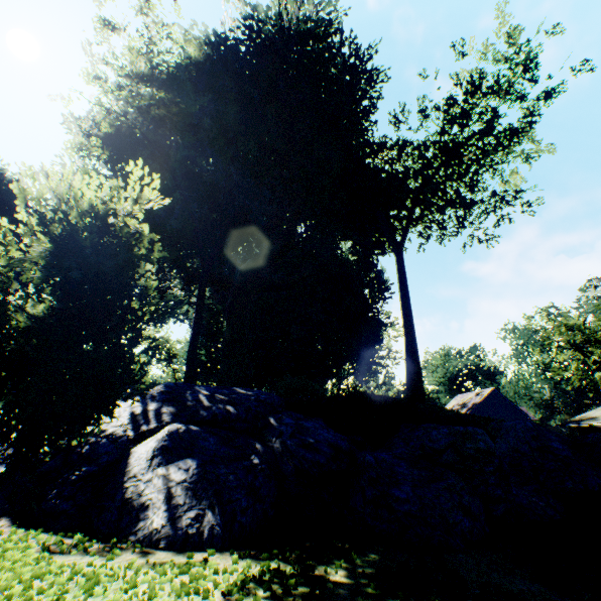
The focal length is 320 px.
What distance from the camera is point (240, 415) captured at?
8.01 m

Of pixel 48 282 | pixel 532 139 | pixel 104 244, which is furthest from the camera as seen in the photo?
pixel 532 139

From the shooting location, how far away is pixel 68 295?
4.01 m

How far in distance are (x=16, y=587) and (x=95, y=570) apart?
781mm

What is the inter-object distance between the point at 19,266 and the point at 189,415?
5.12 m

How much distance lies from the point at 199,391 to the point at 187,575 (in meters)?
5.25

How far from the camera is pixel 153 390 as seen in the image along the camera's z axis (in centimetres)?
905

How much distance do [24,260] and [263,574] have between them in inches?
194

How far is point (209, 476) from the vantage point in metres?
6.09

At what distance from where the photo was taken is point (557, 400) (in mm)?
77499

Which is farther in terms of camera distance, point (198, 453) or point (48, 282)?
point (198, 453)

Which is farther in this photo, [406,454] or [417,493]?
[406,454]

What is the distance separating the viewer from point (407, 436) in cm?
853

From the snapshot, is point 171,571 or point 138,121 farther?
point 138,121

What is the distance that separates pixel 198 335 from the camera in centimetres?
2038

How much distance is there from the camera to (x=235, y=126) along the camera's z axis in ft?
62.4

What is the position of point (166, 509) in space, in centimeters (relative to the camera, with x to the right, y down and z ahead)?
(-225, 353, 546)

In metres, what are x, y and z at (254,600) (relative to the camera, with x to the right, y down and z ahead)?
(-0.50, 3.29, 3.53)

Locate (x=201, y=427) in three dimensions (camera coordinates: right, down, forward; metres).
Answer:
(-2.30, 2.94, 7.51)

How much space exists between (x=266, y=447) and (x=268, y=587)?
348 centimetres

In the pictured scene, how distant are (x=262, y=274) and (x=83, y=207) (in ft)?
81.9

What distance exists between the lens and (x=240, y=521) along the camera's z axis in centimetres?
570

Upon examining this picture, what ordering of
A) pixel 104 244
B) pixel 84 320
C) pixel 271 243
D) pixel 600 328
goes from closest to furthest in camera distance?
pixel 84 320
pixel 104 244
pixel 271 243
pixel 600 328
